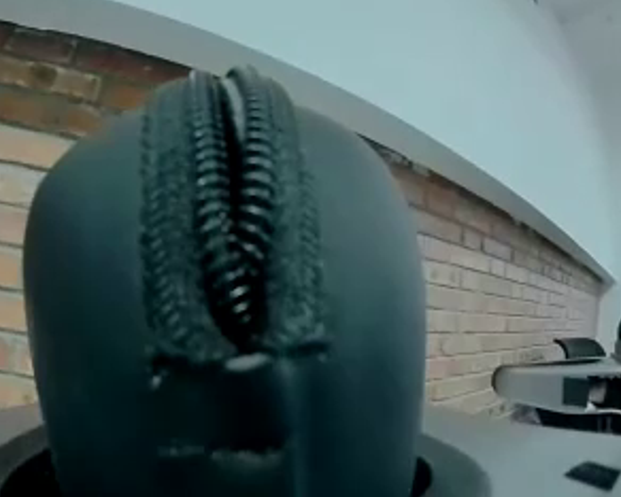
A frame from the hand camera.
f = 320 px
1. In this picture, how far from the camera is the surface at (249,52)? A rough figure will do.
It's about 38 centimetres away.
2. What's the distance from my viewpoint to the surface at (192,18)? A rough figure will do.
Close to 32 centimetres.
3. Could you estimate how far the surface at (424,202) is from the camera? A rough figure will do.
Approximately 79 centimetres.
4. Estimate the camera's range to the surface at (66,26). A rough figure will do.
29 centimetres, roughly.
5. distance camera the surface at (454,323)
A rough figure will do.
Approximately 86 centimetres.
